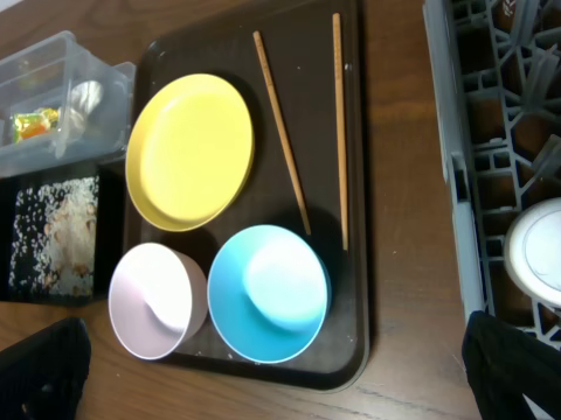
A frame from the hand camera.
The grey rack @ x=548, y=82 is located 26 cm from the end effector's fingertips.
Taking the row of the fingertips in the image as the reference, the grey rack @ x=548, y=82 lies above it.
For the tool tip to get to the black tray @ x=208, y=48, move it 8 cm to the left, 6 cm up and 43 cm forward.
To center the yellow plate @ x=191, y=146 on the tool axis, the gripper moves 9 cm to the left and 5 cm down.
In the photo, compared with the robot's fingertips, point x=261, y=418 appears lower.
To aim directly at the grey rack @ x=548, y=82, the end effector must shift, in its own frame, up.
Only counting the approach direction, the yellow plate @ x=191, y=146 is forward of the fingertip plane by 37 cm.
